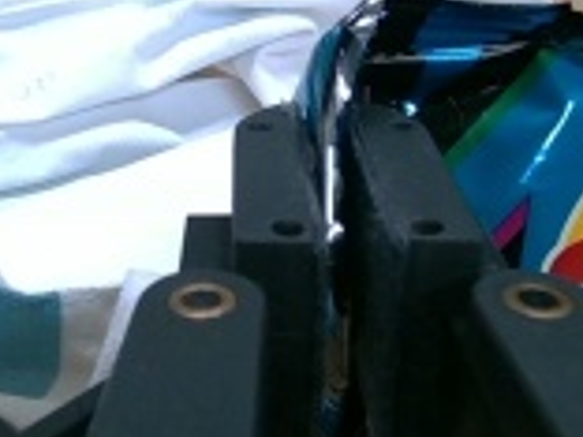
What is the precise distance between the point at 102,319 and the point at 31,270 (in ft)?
0.458

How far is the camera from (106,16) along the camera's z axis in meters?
0.352

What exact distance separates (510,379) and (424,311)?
1.7 cm

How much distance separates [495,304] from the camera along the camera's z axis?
0.239ft

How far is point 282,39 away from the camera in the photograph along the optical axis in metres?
0.375

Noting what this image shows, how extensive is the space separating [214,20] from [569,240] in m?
0.281

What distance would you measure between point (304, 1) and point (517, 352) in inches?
12.96

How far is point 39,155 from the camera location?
0.332 meters

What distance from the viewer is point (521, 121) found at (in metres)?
0.118

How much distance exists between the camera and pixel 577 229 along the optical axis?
0.115 metres

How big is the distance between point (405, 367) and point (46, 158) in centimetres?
27.7

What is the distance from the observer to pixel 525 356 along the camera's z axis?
66 millimetres

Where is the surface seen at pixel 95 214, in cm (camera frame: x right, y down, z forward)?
(-7.9, -0.2, 32.4)

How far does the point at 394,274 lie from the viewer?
8.1 cm

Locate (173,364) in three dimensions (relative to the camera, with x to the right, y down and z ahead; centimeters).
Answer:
(-0.9, 1.1, 6.5)

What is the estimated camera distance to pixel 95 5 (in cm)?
35.1

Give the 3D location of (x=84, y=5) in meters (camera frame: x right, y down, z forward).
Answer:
(-0.093, -0.095, 0.349)

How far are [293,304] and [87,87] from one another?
28.2cm
